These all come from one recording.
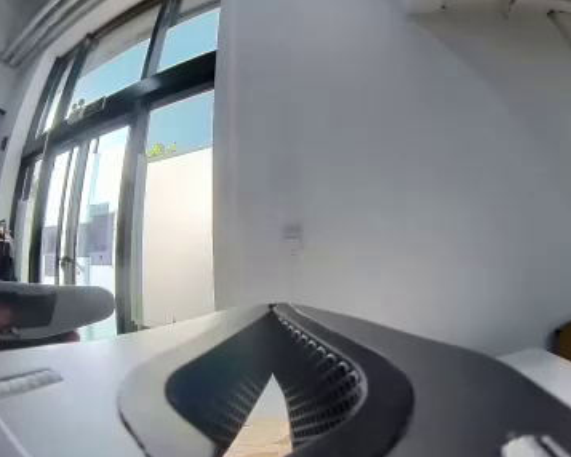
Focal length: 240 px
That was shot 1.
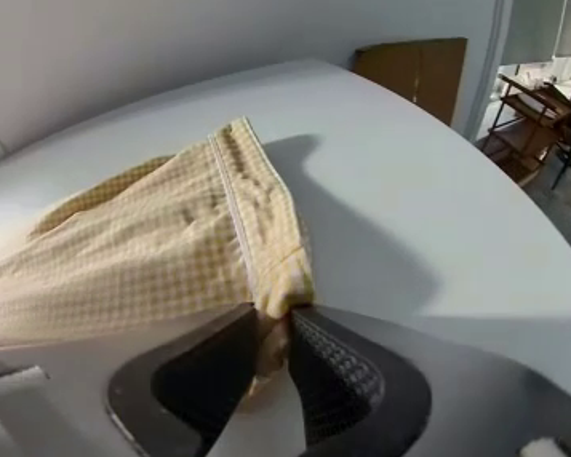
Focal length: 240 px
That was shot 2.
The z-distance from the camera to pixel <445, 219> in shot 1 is 0.87 m.
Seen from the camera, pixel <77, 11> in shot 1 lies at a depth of 1.95 m.
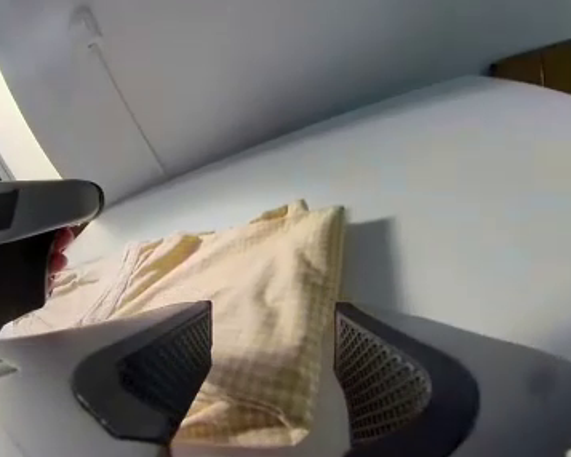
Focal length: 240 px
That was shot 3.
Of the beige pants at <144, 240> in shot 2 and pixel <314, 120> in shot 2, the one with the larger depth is pixel <314, 120> in shot 2.
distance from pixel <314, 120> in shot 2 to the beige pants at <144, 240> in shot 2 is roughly 0.21 m
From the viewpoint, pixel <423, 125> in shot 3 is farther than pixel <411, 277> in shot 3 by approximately 0.16 m.
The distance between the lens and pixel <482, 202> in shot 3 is 0.19 m.
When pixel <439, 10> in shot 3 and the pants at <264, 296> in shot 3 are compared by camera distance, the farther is pixel <439, 10> in shot 3.
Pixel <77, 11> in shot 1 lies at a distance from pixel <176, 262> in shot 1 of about 4.14 m.
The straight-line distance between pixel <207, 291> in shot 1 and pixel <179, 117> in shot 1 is 1.29 m.
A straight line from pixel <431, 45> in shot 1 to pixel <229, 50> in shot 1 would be 1.16 m long.
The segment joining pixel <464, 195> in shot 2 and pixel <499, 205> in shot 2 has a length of 0.03 m.
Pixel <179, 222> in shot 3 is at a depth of 0.40 m.
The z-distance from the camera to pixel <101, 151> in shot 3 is 0.62 m.
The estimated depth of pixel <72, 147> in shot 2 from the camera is 0.32 m.
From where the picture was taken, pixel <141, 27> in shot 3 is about 0.43 m away.
